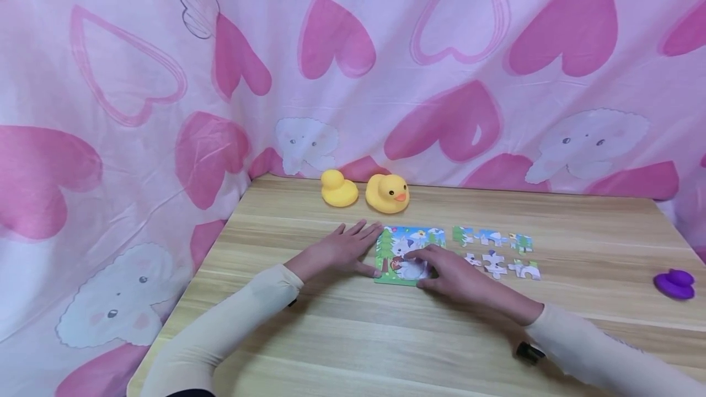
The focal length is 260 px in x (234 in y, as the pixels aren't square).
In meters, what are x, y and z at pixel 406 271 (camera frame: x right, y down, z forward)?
(0.109, 0.165, 0.519)

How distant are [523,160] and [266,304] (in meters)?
0.61

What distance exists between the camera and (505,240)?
552mm

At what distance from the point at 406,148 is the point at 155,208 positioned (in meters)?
0.52

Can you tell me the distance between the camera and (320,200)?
67.8 centimetres

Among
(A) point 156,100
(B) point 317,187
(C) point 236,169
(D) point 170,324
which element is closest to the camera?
(A) point 156,100

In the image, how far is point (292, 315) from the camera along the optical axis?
1.565ft

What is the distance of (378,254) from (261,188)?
0.40 m

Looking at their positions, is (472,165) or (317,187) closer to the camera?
(472,165)

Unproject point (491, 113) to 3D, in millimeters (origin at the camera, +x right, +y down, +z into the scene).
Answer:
(285, -191, 526)

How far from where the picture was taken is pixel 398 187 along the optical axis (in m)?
0.57

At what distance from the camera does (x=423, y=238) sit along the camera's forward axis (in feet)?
1.87

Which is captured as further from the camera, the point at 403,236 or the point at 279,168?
the point at 279,168

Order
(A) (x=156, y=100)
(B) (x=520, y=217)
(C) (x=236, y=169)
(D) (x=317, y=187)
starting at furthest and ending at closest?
(D) (x=317, y=187) > (C) (x=236, y=169) > (B) (x=520, y=217) > (A) (x=156, y=100)

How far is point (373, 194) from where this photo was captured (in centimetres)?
61.7

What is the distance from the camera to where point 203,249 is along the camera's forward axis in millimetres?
576

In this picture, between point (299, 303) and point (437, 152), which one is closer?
point (299, 303)

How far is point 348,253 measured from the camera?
475 mm

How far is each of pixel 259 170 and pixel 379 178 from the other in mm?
358

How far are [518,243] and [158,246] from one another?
0.70 meters

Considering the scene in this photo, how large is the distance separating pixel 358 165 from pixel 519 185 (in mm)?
400

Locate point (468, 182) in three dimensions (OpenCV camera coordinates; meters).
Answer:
(0.296, -0.044, 0.648)

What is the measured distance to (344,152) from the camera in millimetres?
657
